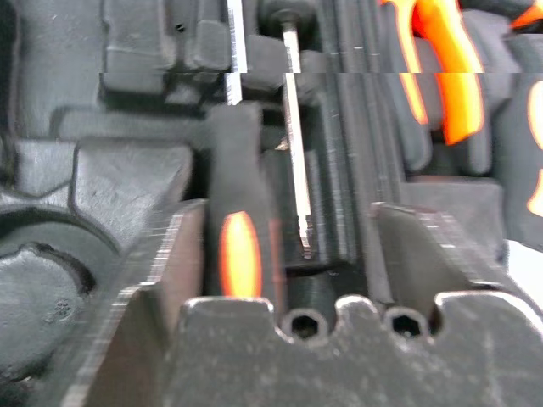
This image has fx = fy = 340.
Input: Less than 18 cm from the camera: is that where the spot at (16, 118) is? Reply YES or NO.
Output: YES
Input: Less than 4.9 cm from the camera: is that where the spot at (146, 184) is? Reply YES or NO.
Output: NO
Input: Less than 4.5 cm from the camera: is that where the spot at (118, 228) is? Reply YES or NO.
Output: NO
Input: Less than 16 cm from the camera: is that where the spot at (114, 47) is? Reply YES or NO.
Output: YES
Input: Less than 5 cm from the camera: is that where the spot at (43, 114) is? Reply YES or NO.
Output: NO
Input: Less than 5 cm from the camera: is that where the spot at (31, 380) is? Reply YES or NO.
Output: NO
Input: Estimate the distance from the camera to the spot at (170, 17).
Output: about 12.3 cm
